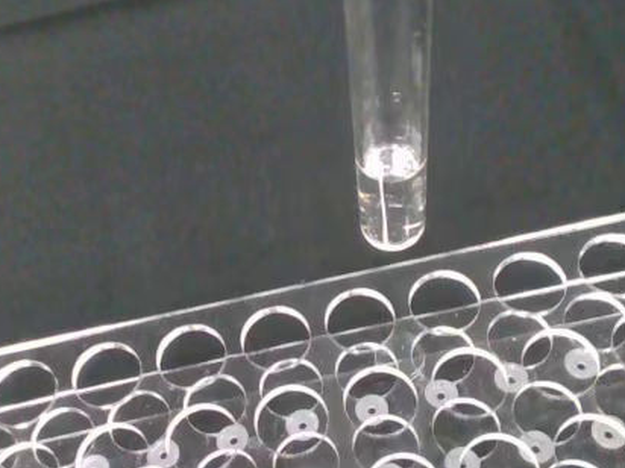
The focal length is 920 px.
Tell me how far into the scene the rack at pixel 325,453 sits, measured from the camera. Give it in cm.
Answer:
about 30.3 cm
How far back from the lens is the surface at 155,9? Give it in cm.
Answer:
about 43.7 cm
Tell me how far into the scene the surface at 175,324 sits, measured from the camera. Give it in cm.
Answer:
about 26.5 cm
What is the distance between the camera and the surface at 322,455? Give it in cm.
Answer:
about 30.3 cm
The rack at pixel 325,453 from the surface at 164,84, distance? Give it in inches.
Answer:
about 7.5 in
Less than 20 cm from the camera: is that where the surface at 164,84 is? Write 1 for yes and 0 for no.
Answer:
0
